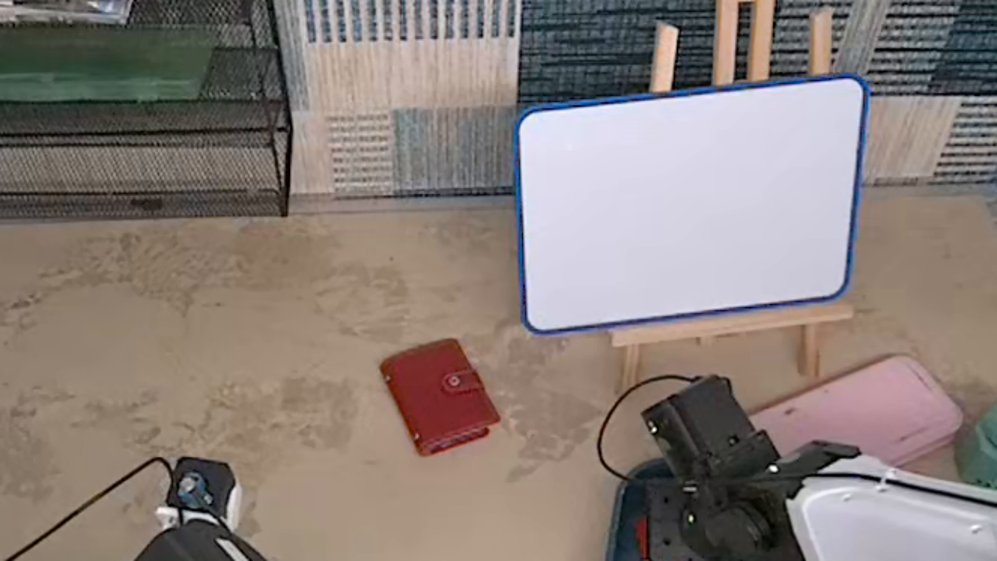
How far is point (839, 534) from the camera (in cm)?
66.6
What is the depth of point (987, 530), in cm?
55.7
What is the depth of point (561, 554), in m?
0.970
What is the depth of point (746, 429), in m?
0.776
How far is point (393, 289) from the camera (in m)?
1.156
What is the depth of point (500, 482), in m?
1.018
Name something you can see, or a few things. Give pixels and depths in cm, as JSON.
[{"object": "red leather wallet", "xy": [447, 408], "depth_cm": 105.8}]
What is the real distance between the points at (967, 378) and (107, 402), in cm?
81.6
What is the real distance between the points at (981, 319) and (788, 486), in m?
0.557
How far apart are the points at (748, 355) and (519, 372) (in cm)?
21.5
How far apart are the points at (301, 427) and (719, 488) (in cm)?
43.3
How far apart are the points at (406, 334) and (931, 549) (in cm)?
61.7
